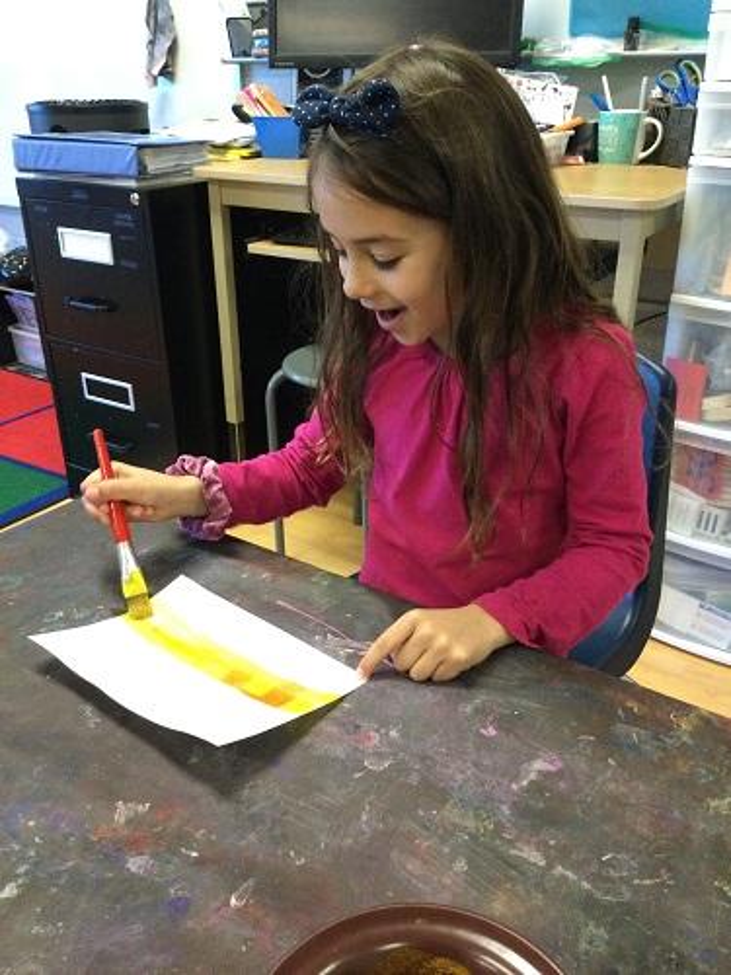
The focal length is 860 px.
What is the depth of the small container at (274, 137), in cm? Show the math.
Endpoints: (255, 137), (302, 137)
Real size ≈ 10.5 cm
Size in pixels = 302 − 255 = 47 px
Depth = focal length × real size ÷ size in pixels = 860 × 10.5 ÷ 47 = 192.1 cm
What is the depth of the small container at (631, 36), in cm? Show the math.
Endpoints: (633, 16), (630, 51)
Real size ≈ 7.6 cm
Size in pixels = √((633 − 630)² + (51 − 16)²) = 35 px
Depth = focal length × real size ÷ size in pixels = 860 × 7.6 ÷ 35 = 186.7 cm
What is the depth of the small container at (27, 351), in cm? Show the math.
Endpoints: (10, 326), (44, 372)
Real size ≈ 21.9 cm
Size in pixels = √((44 − 10)² + (372 − 326)²) = 57 px
Depth = focal length × real size ÷ size in pixels = 860 × 21.9 ÷ 57 = 330.4 cm
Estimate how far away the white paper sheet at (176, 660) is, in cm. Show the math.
Endpoints: (30, 638), (363, 683)
Real size ≈ 25.0 cm
Size in pixels = √((363 − 30)² + (683 − 638)²) = 336 px
Depth = focal length × real size ÷ size in pixels = 860 × 25.0 ÷ 336 = 64.0 cm
